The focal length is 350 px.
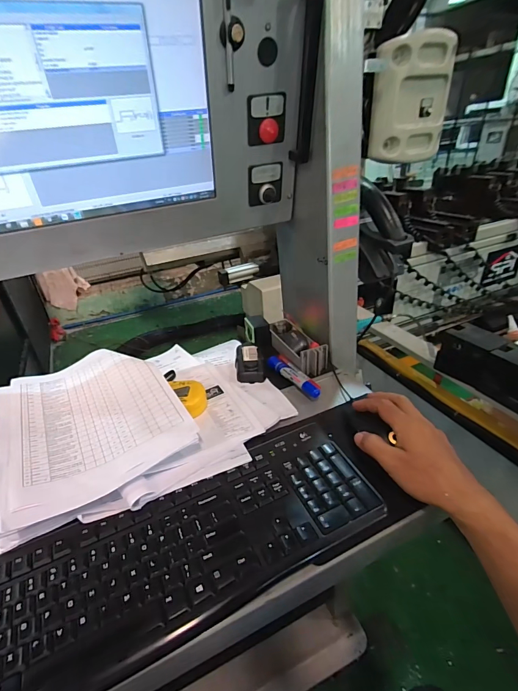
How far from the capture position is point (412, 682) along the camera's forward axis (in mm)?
1015

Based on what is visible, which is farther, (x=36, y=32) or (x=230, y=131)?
(x=230, y=131)

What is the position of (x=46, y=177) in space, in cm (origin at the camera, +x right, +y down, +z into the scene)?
(-26.5, -20.7, 44.1)

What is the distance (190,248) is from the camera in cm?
233.2

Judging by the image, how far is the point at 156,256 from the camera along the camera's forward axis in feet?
7.543

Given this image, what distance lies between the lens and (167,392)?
1.616ft

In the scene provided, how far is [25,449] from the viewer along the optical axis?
41.4 centimetres

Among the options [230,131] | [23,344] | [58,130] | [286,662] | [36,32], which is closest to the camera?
[36,32]

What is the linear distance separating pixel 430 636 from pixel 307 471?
3.968 ft

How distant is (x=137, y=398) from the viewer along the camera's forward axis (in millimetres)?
496

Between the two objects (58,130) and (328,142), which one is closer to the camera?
(58,130)

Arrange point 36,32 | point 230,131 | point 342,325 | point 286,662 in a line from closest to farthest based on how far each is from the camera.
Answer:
1. point 36,32
2. point 230,131
3. point 342,325
4. point 286,662

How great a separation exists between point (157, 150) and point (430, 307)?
2.339 meters

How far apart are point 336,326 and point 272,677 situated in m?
1.060

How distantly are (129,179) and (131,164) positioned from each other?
1.9 cm

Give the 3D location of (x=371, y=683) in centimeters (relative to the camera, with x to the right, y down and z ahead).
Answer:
(34.1, 103.3, 101.2)

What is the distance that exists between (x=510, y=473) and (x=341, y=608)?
2.150 ft

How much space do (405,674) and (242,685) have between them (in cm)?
50.7

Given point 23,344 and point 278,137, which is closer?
point 278,137

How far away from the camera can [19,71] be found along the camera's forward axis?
381mm

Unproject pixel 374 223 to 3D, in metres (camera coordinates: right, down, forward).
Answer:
(0.200, -0.210, 0.627)

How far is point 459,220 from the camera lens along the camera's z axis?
7.266ft

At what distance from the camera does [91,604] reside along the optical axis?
29.9 centimetres
